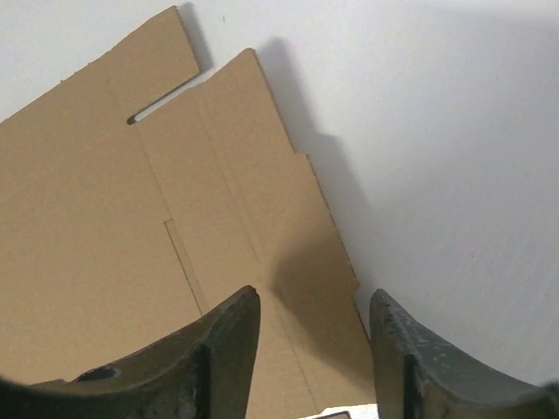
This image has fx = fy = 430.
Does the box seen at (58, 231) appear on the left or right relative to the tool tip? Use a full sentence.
To center on the box seen at (58, 231), the arm must translate left.
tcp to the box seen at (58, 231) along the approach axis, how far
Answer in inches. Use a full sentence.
Measured along the approach axis, the fingertips are short of the box seen at (58, 231) by 1.7 inches.
